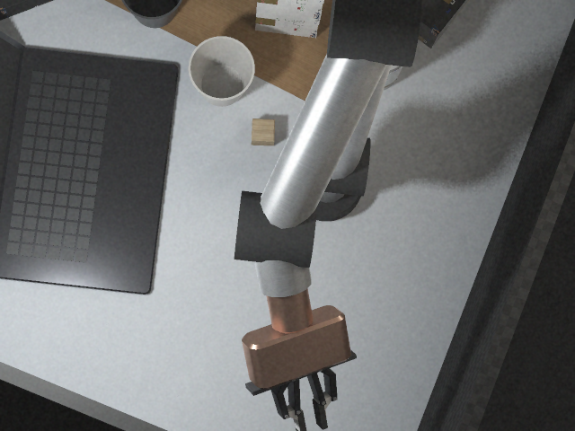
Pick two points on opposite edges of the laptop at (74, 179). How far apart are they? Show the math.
Physical size ≈ 33.2 cm
Opposite edges: (63, 286), (89, 54)
Size in pixels = √((89 − 63)² + (286 − 54)²) = 233 px
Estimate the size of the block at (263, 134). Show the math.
Physical size ≈ 3.7 cm
Opposite edges: (263, 118), (263, 145)
Size in pixels = 145 − 118 = 27 px
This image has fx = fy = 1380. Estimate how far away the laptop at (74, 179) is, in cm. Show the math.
Depth = focal length × physical size ÷ size in pixels = 1380 × 33.2 ÷ 233 = 196.6 cm
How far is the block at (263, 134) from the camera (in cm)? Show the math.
Depth = focal length × physical size ÷ size in pixels = 1380 × 3.7 ÷ 27 = 189.1 cm
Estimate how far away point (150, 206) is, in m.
1.923
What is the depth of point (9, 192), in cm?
191.7
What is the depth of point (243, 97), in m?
1.968
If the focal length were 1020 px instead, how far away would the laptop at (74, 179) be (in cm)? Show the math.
Depth = focal length × physical size ÷ size in pixels = 1020 × 33.2 ÷ 233 = 145.3 cm
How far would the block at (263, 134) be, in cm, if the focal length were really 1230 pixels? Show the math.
Depth = focal length × physical size ÷ size in pixels = 1230 × 3.7 ÷ 27 = 168.6 cm
